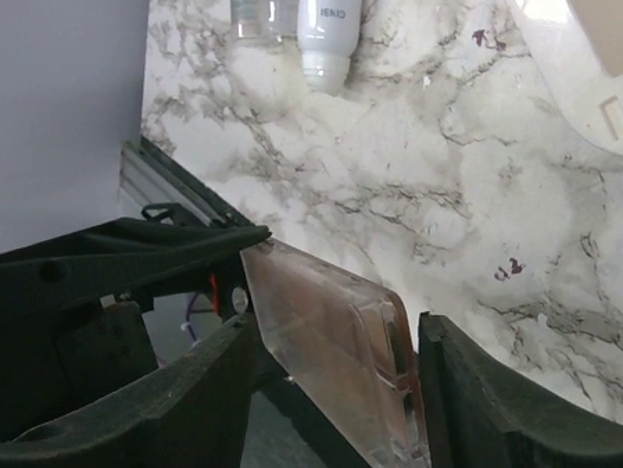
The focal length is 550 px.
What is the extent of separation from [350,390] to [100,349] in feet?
0.411

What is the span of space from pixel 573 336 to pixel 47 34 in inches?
27.58

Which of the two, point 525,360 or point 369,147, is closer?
point 525,360

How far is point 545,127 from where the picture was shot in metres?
0.285

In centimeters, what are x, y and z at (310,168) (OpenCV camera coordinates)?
(0.0, -5.5, 46.1)

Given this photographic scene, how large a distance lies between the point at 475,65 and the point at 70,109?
2.000ft

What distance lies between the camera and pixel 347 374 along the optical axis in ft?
0.565

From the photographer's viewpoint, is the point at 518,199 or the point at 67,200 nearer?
the point at 518,199

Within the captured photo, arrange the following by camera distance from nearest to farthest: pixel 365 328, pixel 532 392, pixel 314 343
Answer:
pixel 532 392
pixel 365 328
pixel 314 343

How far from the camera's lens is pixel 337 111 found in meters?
0.426

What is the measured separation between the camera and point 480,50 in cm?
31.5

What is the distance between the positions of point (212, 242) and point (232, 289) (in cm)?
35.9

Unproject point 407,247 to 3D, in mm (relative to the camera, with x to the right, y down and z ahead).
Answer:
(67, 10, 377)

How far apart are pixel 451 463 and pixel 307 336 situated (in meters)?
0.108

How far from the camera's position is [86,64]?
2.451 ft

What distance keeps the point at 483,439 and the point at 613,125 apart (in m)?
0.081

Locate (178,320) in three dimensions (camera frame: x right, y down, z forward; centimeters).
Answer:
(-16.7, 10.9, 70.2)

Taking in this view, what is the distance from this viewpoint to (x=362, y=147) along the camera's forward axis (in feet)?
1.330

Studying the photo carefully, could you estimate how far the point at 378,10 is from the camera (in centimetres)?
38.1

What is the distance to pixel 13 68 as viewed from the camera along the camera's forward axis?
70.2 centimetres

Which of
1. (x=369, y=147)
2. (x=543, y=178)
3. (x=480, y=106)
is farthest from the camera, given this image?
(x=369, y=147)

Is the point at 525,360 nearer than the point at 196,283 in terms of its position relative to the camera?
Yes

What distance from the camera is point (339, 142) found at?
1.403ft
